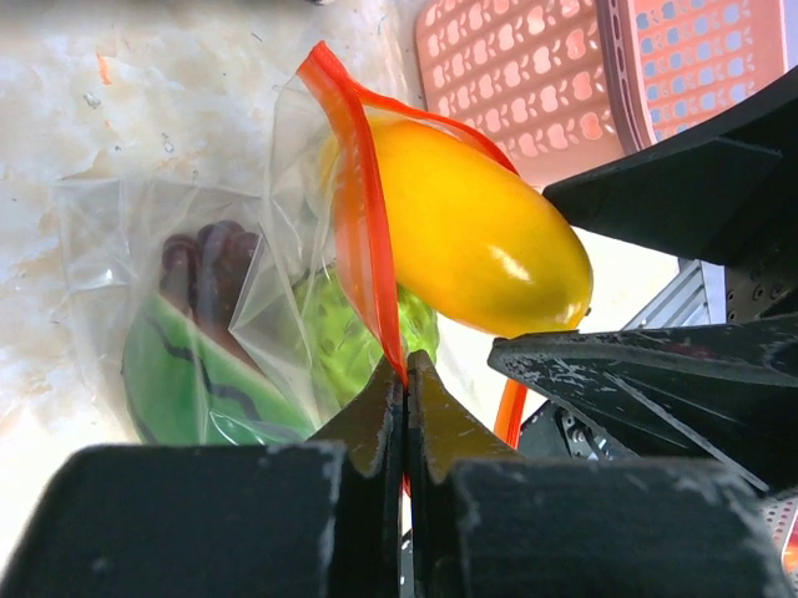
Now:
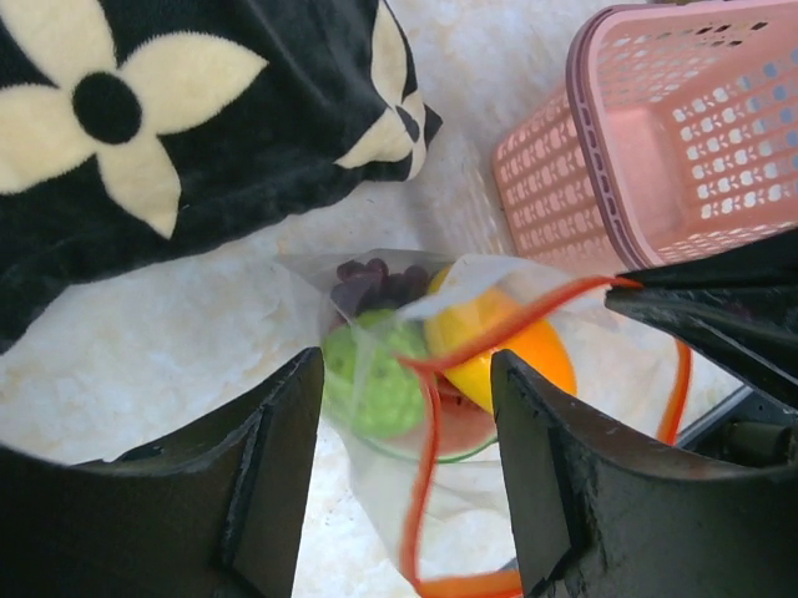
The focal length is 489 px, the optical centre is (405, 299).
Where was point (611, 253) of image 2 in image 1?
[586, 139]
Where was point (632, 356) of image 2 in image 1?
hidden
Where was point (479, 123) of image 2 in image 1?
out of view
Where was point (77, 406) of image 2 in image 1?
out of view
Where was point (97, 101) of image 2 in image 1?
out of view
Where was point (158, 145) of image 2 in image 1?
out of view
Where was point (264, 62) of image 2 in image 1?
out of view
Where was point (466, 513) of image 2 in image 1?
hidden
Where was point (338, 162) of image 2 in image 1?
out of view
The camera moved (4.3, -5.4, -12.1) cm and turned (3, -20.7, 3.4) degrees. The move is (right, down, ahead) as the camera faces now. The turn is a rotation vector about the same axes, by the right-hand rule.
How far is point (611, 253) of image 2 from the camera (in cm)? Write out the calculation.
Match in image 1: (586, 139)
Lens distortion: small
Without the rotation = (586, 139) rotated by (-3, 20.7, -3.4) degrees = (811, 115)
Disparity in x = 811 - 611 = 200 px
Pixels from centre = 811 - 405 = 406 px
Depth = (focal length * move right - pixels from centre * move ahead) / disparity = (489 * 4.3 - 406 * (-12.1)) / 200 = (2102.7 - (-4912.6)) / 200 = 7015.3 / 200 = 35.1 cm
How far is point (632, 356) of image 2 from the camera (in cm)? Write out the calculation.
Match in image 1: hidden, so can't triangulate
Depth by eye ~ 51.9 cm
